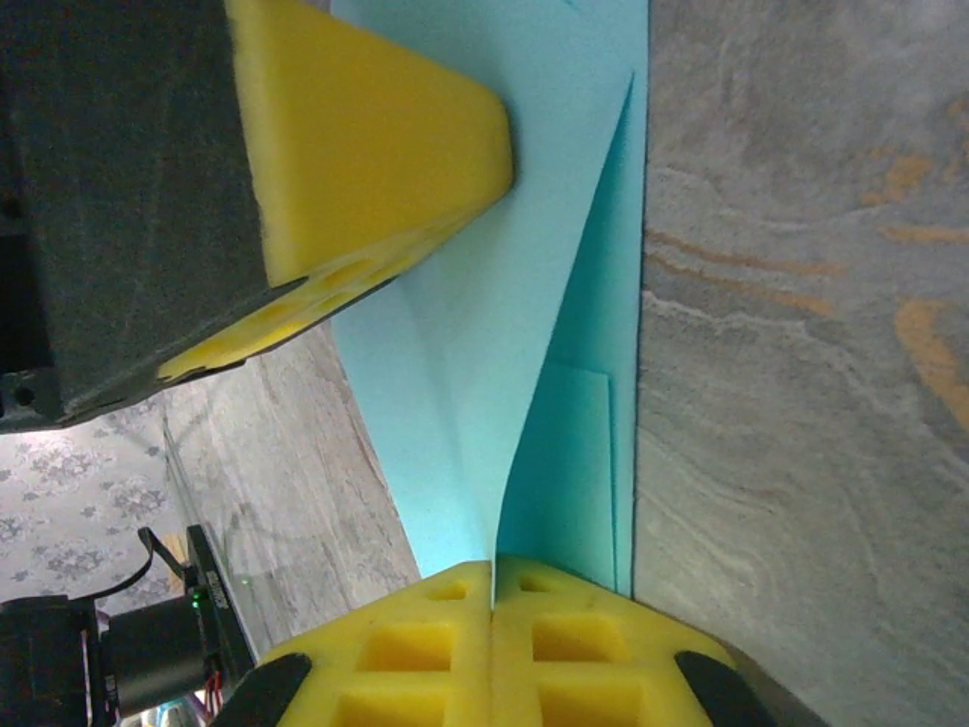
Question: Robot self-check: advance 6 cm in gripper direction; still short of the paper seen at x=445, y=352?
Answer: Nope.

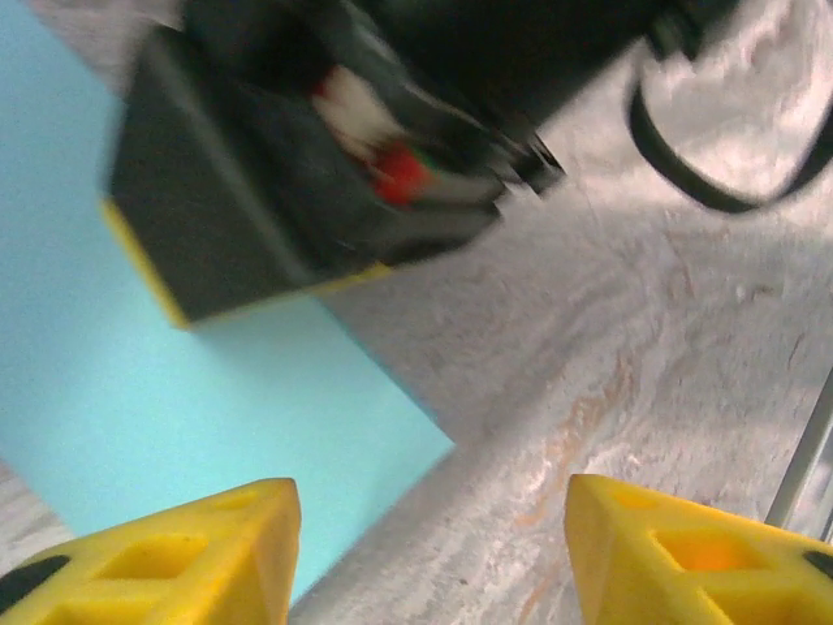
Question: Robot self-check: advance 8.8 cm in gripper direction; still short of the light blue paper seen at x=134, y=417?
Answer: Nope.

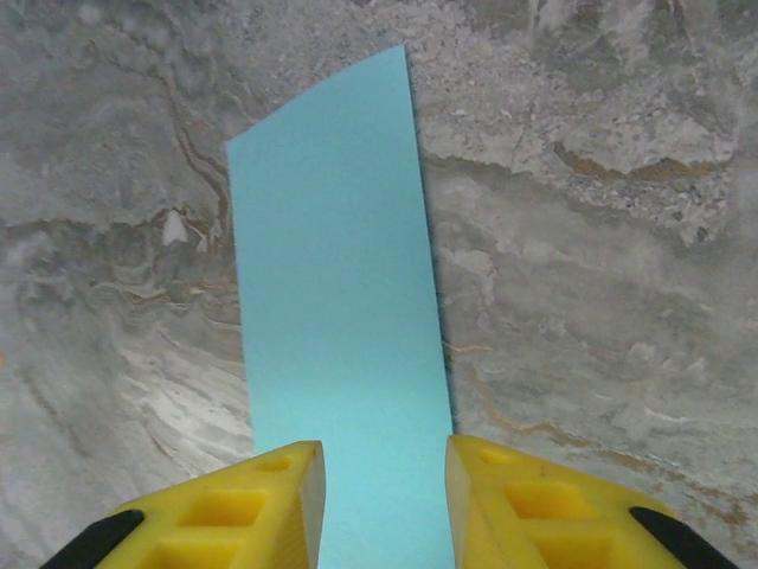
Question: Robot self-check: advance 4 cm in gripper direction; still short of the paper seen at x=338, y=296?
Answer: Yep.

